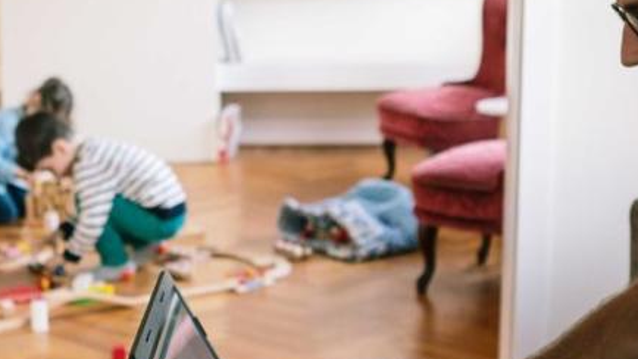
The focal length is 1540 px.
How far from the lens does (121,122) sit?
7102 mm

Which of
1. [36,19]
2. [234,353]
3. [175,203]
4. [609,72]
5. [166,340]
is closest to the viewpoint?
[166,340]

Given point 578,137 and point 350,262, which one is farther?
point 350,262

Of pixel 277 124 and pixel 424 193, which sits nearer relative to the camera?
pixel 424 193

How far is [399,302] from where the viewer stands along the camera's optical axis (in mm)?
4601

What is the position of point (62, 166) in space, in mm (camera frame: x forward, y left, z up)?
(4894, 803, 38)

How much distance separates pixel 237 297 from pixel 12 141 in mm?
1564

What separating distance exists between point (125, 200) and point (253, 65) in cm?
232

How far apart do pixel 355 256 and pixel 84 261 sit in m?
0.89

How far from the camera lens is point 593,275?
3436mm

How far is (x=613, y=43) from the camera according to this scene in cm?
335

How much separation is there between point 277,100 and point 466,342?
3.59 m

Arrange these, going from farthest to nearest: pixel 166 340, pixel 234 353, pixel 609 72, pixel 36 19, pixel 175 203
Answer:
1. pixel 36 19
2. pixel 175 203
3. pixel 234 353
4. pixel 609 72
5. pixel 166 340

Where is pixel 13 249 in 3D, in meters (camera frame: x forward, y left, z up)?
(5.24, 1.02, -0.24)

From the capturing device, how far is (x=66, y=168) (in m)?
4.91

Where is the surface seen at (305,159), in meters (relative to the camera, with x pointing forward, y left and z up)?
(7.15, 0.06, 0.09)

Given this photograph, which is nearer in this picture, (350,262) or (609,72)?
(609,72)

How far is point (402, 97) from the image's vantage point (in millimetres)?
6082

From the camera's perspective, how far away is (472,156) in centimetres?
465

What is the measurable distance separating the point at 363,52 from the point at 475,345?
3.56 metres

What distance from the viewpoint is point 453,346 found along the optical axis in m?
4.12

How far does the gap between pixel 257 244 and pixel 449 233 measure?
746 mm

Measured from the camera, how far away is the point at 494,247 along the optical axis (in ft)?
17.5
